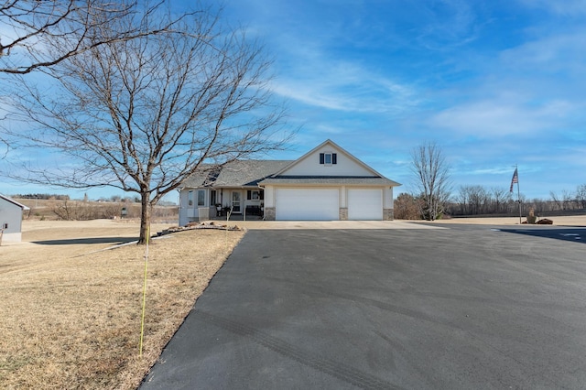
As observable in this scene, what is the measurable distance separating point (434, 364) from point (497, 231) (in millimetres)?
16716

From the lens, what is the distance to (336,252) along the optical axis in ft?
31.4

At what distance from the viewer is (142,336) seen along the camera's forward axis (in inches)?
135

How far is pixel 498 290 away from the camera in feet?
18.3

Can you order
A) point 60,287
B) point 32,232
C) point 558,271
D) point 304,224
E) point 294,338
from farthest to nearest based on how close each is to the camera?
1. point 32,232
2. point 304,224
3. point 558,271
4. point 60,287
5. point 294,338

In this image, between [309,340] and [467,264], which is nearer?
[309,340]

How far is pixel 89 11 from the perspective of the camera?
3291 mm

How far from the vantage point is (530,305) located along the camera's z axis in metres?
4.83

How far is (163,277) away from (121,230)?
25.3 meters

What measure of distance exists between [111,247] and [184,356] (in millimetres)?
10478

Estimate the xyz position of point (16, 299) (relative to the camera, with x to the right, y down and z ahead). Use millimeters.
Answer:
(-4359, 1650, 4973)

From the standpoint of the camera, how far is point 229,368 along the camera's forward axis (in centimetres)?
296

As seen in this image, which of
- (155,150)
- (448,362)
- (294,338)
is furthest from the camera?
(155,150)

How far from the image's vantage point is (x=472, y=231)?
54.6 feet

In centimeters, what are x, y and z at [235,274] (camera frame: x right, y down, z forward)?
(-123, 170, 680)

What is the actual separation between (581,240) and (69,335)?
674 inches

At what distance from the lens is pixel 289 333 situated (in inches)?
148

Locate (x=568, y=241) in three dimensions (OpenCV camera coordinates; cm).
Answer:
(1091, 183, 1253)

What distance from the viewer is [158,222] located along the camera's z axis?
42000mm

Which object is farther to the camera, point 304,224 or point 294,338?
point 304,224

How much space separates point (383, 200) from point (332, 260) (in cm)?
1727

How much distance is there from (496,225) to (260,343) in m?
24.2
